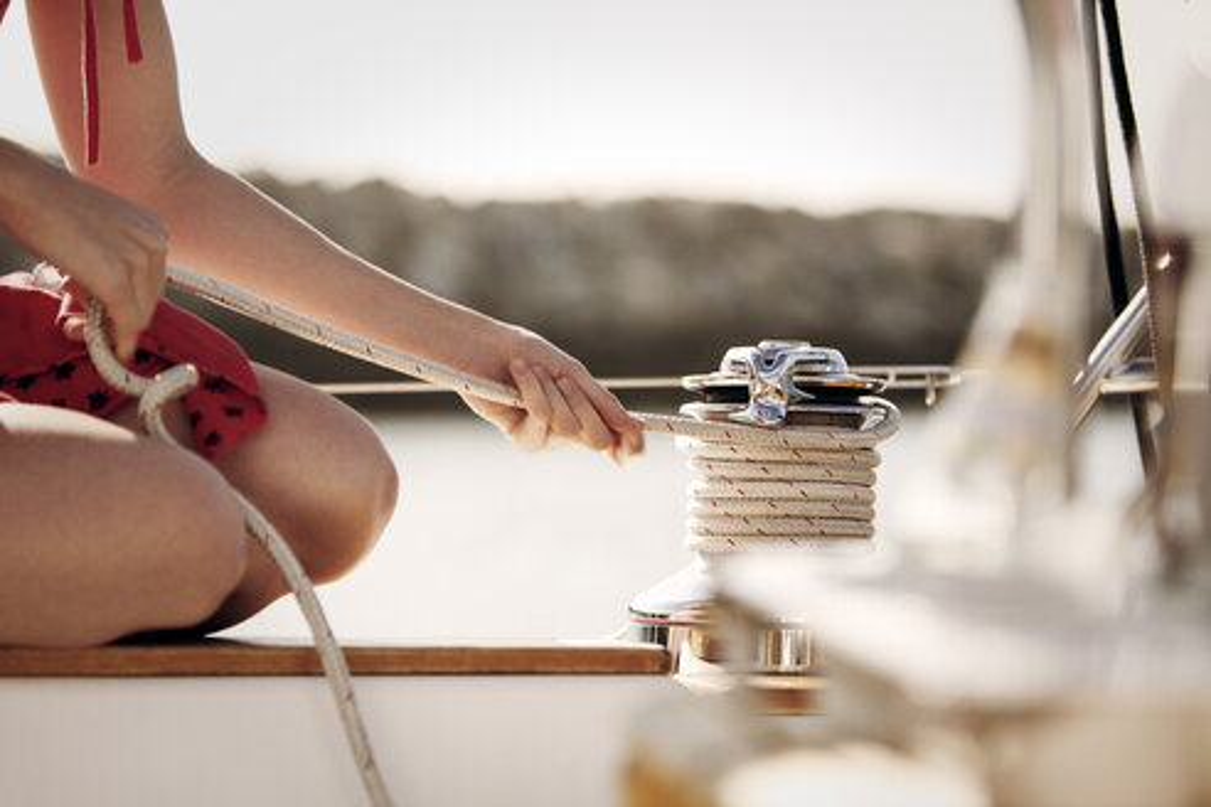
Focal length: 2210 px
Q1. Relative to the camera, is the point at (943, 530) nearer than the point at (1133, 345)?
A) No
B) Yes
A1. B

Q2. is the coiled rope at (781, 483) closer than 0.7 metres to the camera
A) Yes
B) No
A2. B

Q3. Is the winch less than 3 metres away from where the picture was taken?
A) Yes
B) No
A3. A

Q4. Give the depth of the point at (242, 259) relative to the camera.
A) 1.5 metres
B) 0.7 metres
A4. A

